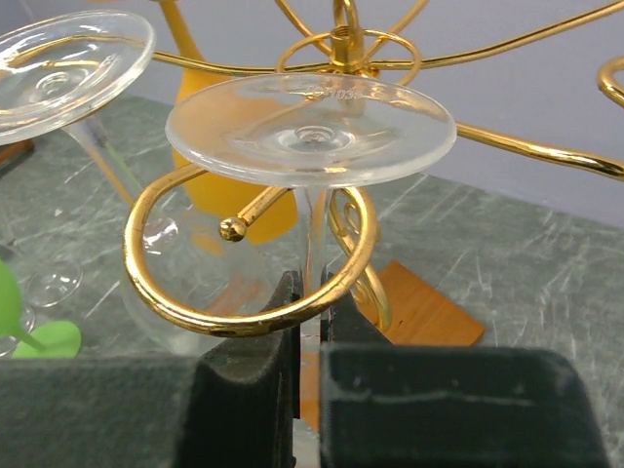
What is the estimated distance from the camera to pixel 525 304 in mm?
429

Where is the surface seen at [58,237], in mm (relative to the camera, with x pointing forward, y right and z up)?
(593, -345, -5)

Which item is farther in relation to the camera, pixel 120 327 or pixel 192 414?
pixel 120 327

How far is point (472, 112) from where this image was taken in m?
0.47

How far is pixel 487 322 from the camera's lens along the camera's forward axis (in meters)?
0.42

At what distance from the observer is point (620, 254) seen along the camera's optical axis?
0.45 m

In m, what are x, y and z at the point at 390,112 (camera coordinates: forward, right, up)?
(0.127, 0.024, 0.037)

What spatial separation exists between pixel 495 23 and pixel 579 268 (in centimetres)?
27.2

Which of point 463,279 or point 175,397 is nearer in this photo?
point 175,397

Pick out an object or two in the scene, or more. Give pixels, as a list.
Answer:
- clear wine glass [310,130]

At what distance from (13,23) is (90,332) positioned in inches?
26.63

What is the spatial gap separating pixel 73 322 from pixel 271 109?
1.554 feet

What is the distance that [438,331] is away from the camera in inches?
15.90

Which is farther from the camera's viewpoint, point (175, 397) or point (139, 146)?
point (139, 146)

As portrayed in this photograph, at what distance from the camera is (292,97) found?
0.440 feet

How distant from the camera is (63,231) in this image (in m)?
0.60

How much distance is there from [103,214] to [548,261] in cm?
58.1

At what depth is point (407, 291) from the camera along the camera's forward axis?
438mm
